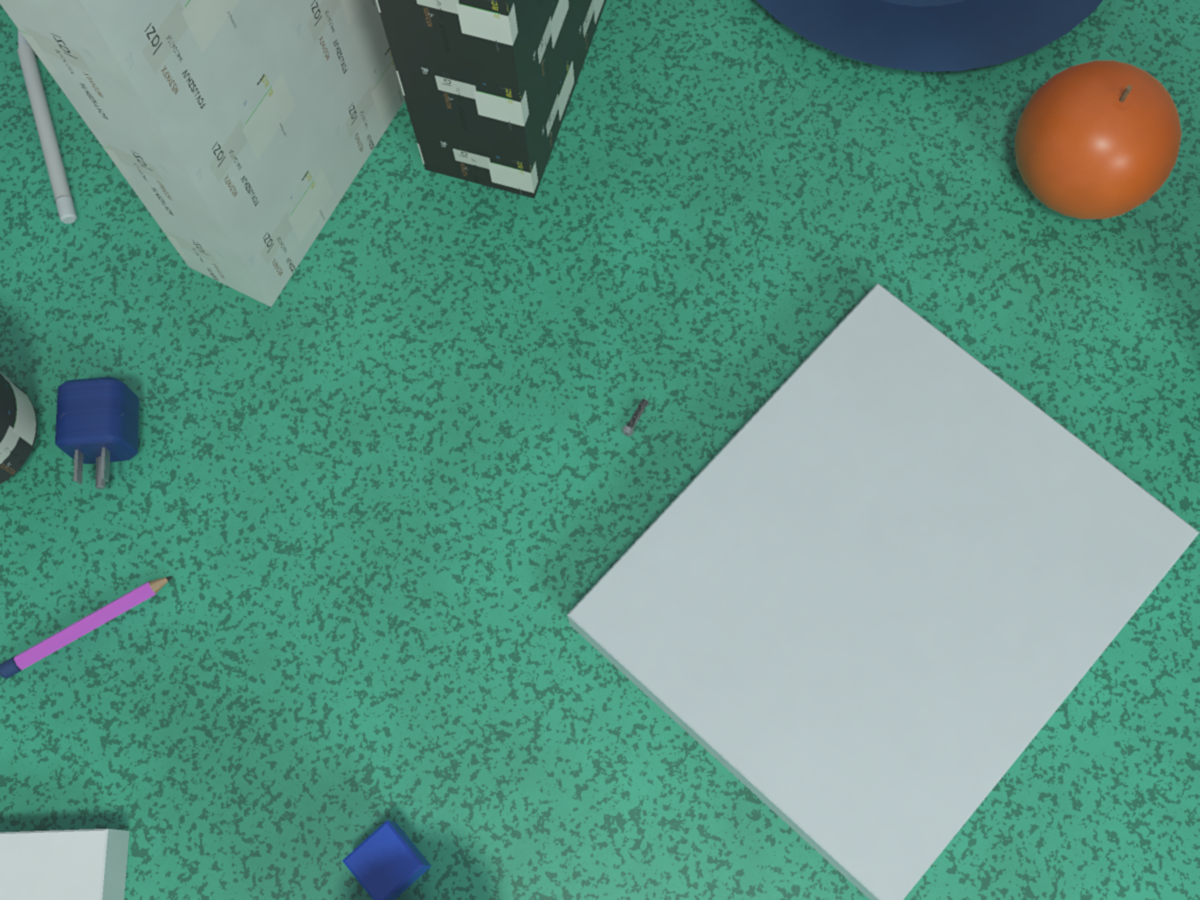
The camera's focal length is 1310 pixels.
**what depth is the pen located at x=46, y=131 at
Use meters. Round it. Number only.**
0.69

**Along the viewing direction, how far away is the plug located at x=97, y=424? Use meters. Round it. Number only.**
0.61

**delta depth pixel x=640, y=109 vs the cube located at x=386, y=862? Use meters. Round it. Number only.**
0.14

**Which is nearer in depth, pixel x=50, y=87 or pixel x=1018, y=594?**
pixel x=1018, y=594

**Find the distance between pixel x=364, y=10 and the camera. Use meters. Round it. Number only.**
0.62

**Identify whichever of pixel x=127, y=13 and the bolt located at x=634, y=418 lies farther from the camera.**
bolt located at x=634, y=418

